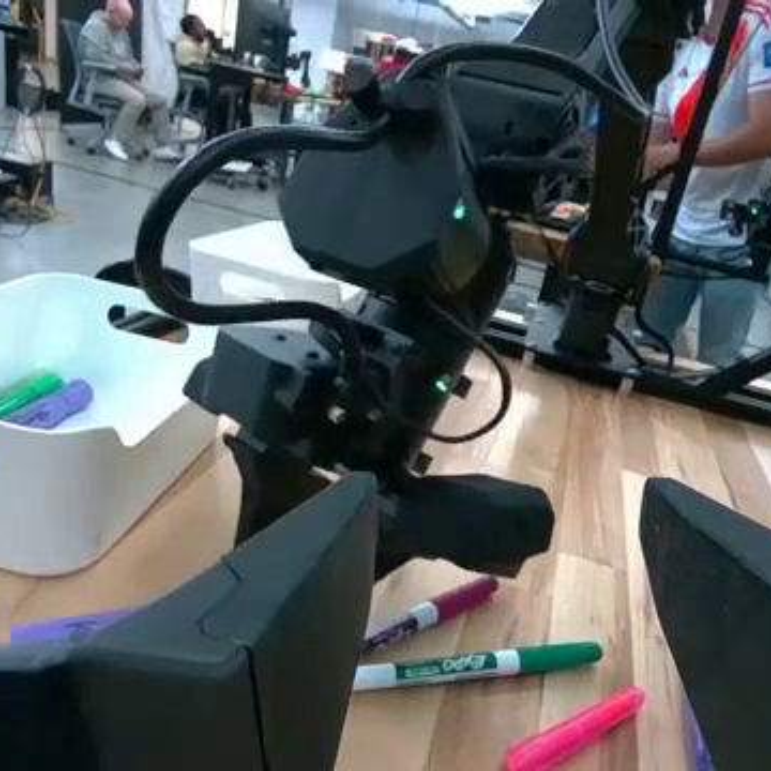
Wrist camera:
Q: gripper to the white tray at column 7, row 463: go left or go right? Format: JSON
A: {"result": "left"}
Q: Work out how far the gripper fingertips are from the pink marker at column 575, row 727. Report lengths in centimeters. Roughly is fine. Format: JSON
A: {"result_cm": 23}
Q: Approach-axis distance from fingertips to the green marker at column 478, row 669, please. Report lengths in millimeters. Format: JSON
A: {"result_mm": 158}
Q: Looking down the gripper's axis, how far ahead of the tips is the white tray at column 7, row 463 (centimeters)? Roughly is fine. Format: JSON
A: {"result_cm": 16}
